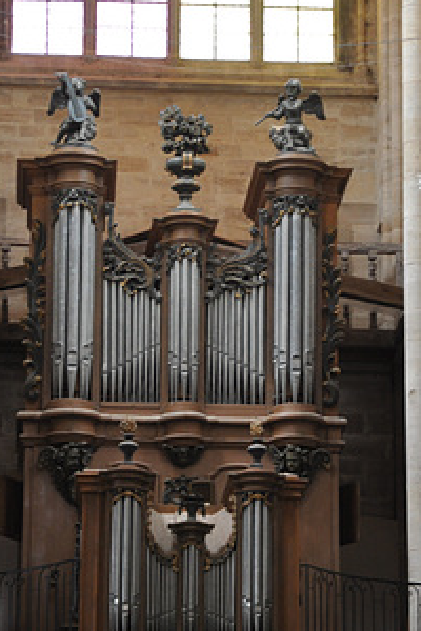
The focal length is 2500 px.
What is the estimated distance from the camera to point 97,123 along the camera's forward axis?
29.1 m

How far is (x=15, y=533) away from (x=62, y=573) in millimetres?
1389

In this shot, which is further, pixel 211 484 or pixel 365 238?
pixel 365 238

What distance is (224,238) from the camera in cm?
2647

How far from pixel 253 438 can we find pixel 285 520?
1.78m

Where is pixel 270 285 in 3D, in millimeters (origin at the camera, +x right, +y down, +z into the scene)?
(582, -296, 24217)

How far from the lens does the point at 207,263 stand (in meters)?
24.3

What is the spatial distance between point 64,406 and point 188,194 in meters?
2.65

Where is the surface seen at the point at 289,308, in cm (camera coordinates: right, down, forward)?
(76, -7, 2403)

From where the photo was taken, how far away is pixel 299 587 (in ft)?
72.9

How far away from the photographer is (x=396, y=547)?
83.6ft

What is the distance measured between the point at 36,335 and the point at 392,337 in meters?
3.95

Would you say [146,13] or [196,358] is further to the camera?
[146,13]

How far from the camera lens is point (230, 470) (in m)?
23.5

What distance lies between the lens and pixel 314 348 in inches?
942

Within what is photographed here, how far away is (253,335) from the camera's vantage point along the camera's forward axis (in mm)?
24072

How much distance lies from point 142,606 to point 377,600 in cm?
455

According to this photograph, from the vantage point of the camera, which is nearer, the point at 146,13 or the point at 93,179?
the point at 93,179

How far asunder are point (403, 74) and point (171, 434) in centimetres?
494

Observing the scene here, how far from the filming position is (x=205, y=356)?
2400cm

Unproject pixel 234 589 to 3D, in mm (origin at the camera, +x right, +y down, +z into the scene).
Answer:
(211, 2396, 21843)
